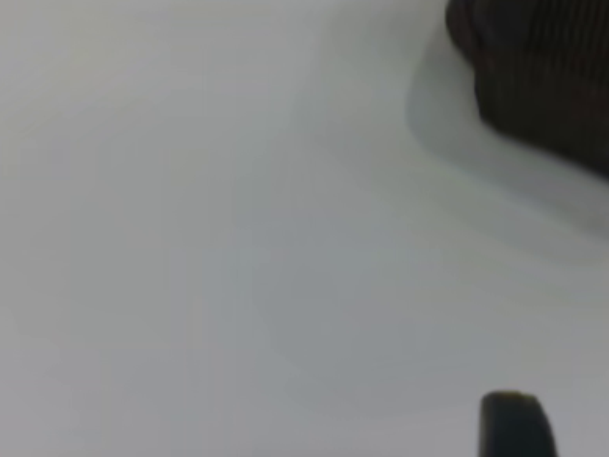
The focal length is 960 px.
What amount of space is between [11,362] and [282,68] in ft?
0.70

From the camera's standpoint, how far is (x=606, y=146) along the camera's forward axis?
0.47 metres

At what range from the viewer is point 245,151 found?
1.746 feet

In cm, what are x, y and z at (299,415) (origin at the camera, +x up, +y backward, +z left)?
(-9.3, -47.9, 0.2)

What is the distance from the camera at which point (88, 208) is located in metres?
0.52

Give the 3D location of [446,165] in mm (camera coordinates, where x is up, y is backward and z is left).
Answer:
(35, -528, -79)

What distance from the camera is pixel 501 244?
0.51m

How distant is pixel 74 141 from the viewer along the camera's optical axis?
1.755 feet

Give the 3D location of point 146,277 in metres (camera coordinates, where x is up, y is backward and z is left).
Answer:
(-0.026, -0.506, 0.082)

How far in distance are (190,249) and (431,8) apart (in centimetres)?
20.3

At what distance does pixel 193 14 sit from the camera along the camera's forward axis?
1.849 ft

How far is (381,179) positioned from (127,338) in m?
0.16

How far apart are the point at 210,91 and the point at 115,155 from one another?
0.209 feet

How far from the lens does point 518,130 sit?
1.658 feet

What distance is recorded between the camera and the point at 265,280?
505 millimetres

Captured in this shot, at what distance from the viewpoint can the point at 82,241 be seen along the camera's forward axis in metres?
0.51

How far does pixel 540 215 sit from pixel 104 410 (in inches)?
9.81

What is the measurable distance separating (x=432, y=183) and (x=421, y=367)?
0.10 metres
